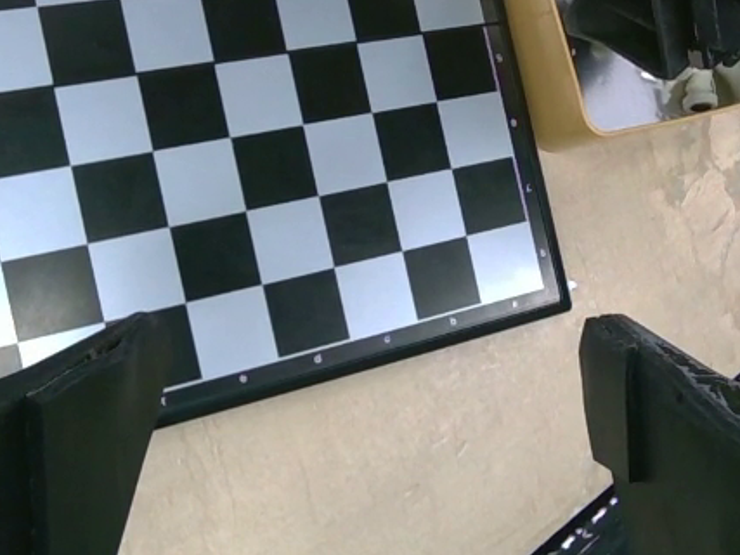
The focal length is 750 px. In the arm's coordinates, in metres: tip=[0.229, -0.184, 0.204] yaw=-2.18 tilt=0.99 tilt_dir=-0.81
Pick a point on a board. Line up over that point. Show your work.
Board: at (179, 111)
Spot straight below the gripper: (277, 316)
Offset right in the image ≈ -0.043 m
Offset up in the image ≈ 0.084 m
Image right, in the arm's axes = (cos(yaw), sin(yaw)) = (cos(-2.18), sin(-2.18)) = (-0.572, -0.820)
Image up, in the arm's axes = (-sin(yaw), cos(yaw)) = (0.820, -0.572)
Move = offset right × image right + offset up × image up = -0.043 × (-0.572, -0.820) + 0.084 × (0.820, -0.572) = (0.093, -0.013) m
Goal = tip + move = (0.229, -0.184) + (0.093, -0.013) = (0.322, -0.197) m
Length of the move = √(0.093² + (-0.013)²) = 0.094 m
Lined up before the move (within 0.02 m)? 0.094 ≥ 0.02, so no
